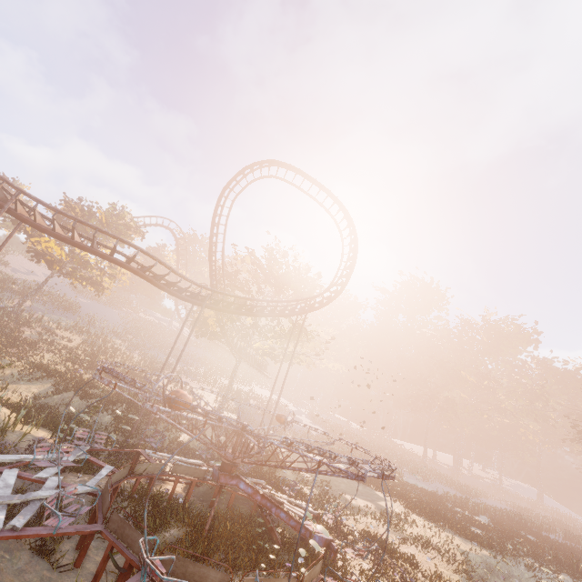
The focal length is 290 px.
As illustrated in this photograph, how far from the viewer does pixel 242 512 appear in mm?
12109

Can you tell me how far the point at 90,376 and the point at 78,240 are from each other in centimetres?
1595

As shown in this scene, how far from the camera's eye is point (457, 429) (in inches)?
3078

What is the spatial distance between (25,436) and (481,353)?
69.7 meters

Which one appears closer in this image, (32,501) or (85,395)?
(32,501)

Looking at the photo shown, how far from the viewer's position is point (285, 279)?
32.9m

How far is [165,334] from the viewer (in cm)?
5903

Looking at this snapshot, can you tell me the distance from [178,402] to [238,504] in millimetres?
9182

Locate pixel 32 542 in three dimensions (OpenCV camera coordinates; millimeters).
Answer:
(-6404, 6224, 7203)

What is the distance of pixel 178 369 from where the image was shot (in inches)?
1578

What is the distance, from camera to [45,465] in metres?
7.40

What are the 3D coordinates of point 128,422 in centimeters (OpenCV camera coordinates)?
(-1026, 830, 1839)

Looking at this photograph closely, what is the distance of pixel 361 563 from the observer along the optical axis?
11273 mm

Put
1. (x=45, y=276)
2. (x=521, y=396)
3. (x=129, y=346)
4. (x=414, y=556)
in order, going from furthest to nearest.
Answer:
1. (x=521, y=396)
2. (x=45, y=276)
3. (x=129, y=346)
4. (x=414, y=556)

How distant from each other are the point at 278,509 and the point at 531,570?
16893 millimetres

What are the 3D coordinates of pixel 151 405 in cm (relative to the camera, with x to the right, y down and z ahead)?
(-291, 238, 607)

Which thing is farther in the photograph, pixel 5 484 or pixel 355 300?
pixel 355 300

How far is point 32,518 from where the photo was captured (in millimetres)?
8141

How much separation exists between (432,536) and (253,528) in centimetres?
1190

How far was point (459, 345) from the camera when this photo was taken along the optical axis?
204 feet

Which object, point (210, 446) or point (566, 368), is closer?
point (210, 446)

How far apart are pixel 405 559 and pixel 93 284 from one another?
3573cm

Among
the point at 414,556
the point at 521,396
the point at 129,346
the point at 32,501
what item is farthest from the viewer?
the point at 521,396
